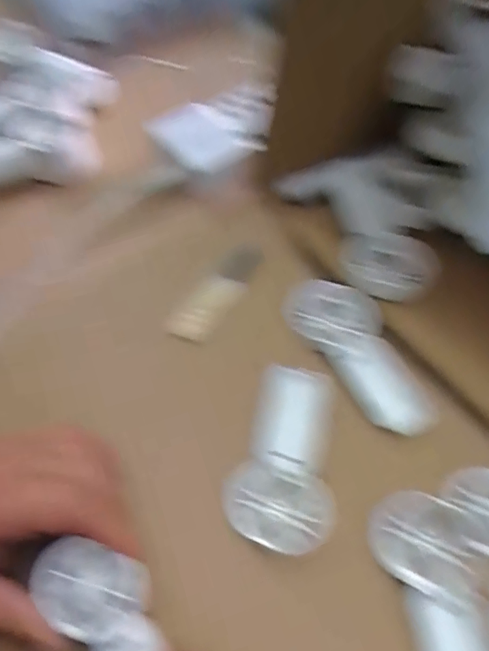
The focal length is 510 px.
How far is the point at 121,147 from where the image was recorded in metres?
0.417

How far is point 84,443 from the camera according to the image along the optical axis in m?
0.278

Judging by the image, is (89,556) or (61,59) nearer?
(89,556)

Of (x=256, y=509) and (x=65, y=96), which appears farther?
(x=65, y=96)

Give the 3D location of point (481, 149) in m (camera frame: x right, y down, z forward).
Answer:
(0.147, -0.109, 0.329)

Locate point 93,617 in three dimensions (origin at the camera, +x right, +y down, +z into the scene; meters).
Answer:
(-0.074, 0.144, 0.241)

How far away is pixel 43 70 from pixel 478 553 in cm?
47.4

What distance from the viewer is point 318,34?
1.069ft

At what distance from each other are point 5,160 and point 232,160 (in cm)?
17.5

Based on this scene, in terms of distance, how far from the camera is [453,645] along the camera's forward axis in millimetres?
260

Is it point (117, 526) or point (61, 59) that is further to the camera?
point (61, 59)

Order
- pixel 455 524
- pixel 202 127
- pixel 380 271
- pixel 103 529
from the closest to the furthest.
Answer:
1. pixel 103 529
2. pixel 455 524
3. pixel 380 271
4. pixel 202 127

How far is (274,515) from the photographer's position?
0.954 ft

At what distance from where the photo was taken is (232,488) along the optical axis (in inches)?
11.77

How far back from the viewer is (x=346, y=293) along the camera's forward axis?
36.1 centimetres

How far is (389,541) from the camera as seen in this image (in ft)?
0.929

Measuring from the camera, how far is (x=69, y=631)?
0.231 m

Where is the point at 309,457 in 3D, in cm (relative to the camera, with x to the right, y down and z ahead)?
(4.0, 8.2, 31.3)

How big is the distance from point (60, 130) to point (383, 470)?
1.157ft

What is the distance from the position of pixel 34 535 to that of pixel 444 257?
31.6 cm

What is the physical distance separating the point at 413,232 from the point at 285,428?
0.565 ft

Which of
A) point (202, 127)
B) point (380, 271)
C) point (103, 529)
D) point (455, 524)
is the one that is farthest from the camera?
point (202, 127)

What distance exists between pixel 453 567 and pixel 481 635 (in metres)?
0.034
